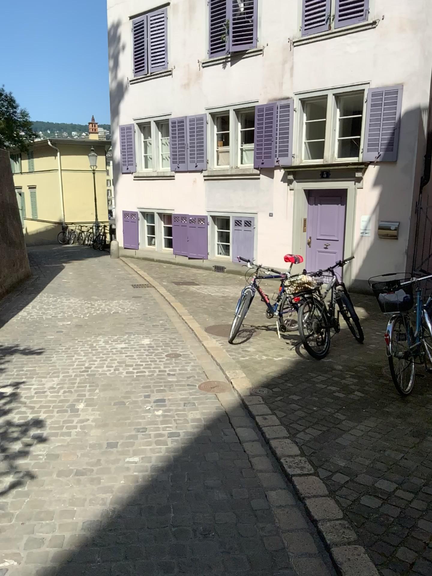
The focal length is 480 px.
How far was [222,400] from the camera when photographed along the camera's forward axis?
3900 millimetres

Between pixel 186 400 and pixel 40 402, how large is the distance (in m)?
1.15

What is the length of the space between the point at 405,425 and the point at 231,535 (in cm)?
176

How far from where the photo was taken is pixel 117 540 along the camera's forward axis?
2.23 meters

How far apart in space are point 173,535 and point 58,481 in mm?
812

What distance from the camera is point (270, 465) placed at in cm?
292

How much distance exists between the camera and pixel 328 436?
3.27 metres

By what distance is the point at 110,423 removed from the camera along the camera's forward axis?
11.4 ft

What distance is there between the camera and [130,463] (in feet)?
9.61

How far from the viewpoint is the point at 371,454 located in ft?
9.96

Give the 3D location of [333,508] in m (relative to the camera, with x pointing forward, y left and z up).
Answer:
(2.45, -0.59, -1.13)

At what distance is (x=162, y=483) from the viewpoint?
272cm

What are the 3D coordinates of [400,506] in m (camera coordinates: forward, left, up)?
(2.49, -0.95, -1.14)

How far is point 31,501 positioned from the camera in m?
2.51

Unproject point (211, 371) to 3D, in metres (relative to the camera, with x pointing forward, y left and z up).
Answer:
(4.56, 0.05, -0.80)
